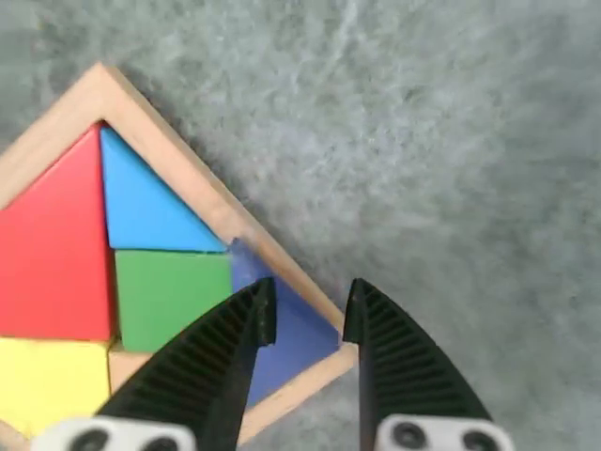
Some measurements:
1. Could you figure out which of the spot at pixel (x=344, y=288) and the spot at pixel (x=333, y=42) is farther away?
the spot at pixel (x=344, y=288)
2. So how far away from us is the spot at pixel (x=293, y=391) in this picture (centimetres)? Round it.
15cm
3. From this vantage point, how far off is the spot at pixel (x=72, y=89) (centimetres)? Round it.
12cm
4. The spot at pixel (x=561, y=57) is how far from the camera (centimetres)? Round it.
13cm
